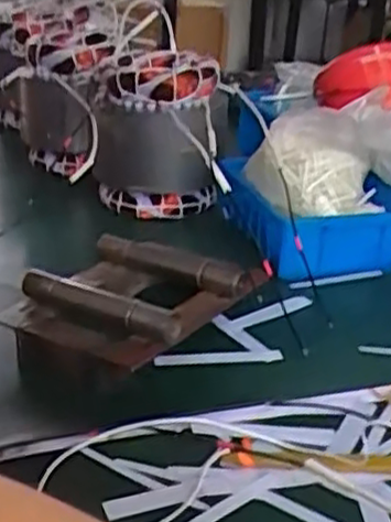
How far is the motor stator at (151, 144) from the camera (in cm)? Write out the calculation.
Opposite edges: (159, 49), (159, 219)
Real span ~ 19.0 cm
Apparent span = 219 - 49 = 170 px
Focal length ~ 780 px
Depth = focal length * real span / apparent span = 780 * 19.0 / 170 = 87.2 cm
